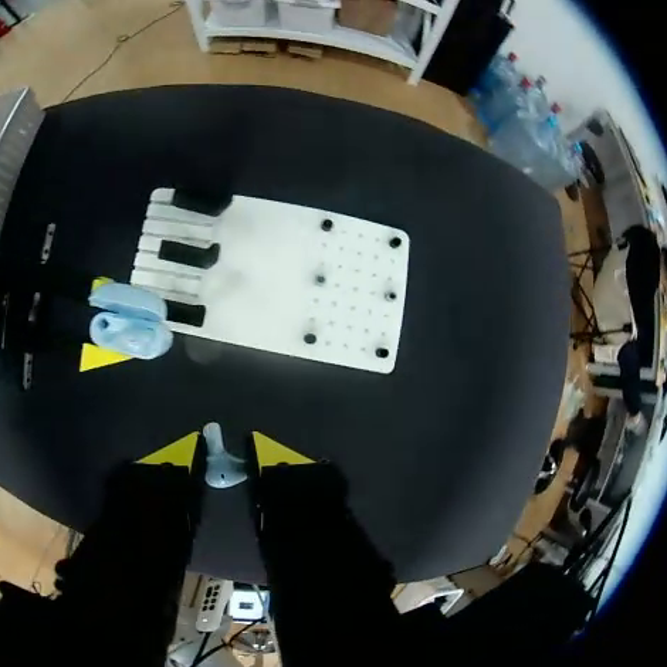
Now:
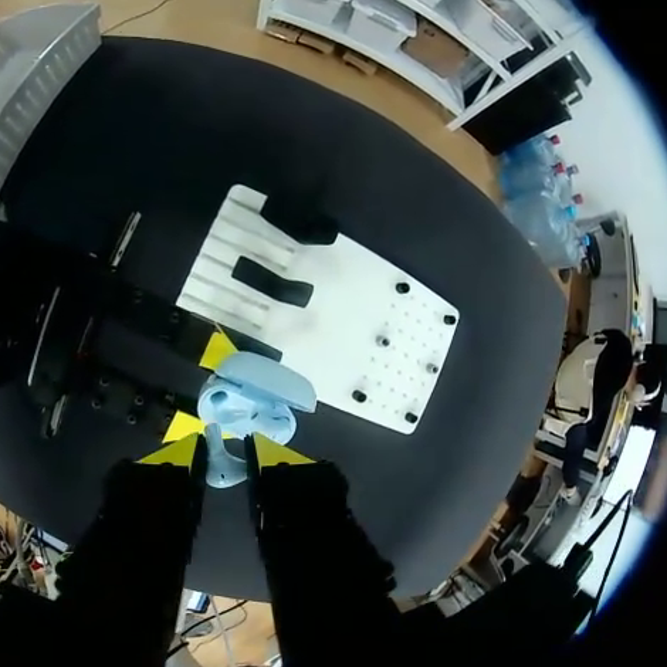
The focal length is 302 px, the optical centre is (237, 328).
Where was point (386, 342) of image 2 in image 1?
[323, 279]
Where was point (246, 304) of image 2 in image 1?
[182, 279]
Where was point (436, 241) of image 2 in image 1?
[359, 175]
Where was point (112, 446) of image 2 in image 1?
[104, 427]
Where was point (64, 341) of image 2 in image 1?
[18, 314]
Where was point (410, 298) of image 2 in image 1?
[342, 233]
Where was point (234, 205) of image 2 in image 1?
[156, 204]
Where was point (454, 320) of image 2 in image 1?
[401, 241]
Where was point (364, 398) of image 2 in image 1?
[314, 339]
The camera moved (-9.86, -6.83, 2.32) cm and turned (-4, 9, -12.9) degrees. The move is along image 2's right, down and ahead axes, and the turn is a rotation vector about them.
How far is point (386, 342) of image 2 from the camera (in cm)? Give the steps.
Match in image 1: (323, 279)
Lens distortion: too large to triangulate
Depth ≈ 27.3 cm
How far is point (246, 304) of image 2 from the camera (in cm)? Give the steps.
Match in image 1: (182, 279)
Lens distortion: small
Corrected for the turn = (182, 279) rotated by (4, -9, 12.9) degrees = (146, 238)
Parallax in x = 146 - 246 = -100 px
Pixels from centre = 146 - 237 = -91 px
Depth = (focal length * move right - pixels from centre * move ahead) / parallax = (302 * (-9.86) - (-91) * 2.32) / (-100) = (-2977.72 - (-211.12)) / (-100) = -2766.6 / (-100) = 27.7 cm
